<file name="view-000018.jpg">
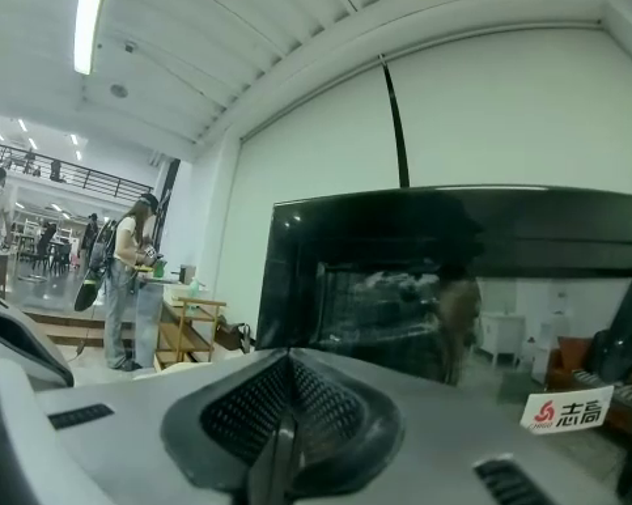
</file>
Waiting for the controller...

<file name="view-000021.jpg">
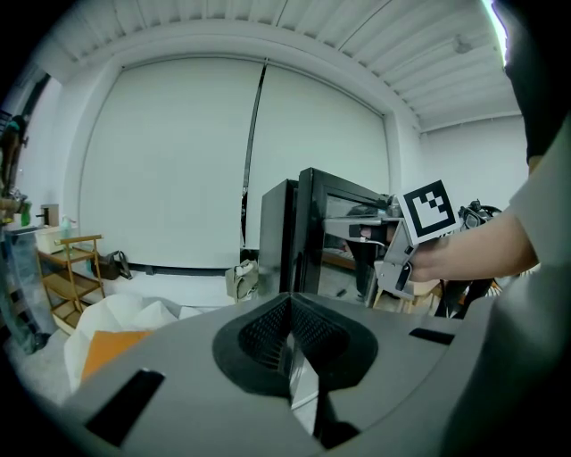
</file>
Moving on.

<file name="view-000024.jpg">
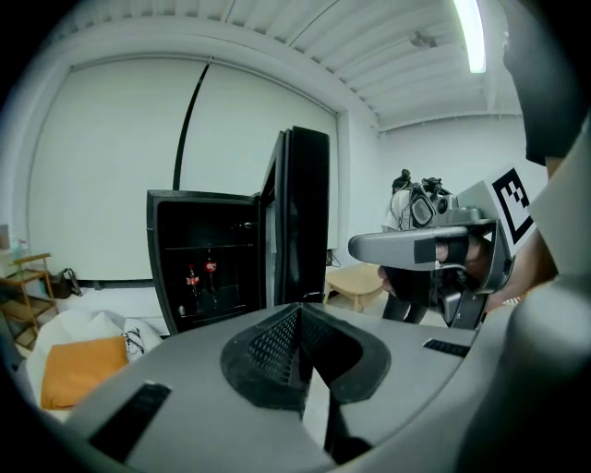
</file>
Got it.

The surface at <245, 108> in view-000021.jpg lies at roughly 2.9 ft from the camera.
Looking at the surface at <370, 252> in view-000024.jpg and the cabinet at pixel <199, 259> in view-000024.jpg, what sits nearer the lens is the surface at <370, 252> in view-000024.jpg.
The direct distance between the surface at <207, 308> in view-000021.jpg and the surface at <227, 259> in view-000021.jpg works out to 1.3 ft.
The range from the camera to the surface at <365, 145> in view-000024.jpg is 5.8 ft.
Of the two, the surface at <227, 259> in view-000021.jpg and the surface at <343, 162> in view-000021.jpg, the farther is the surface at <343, 162> in view-000021.jpg.
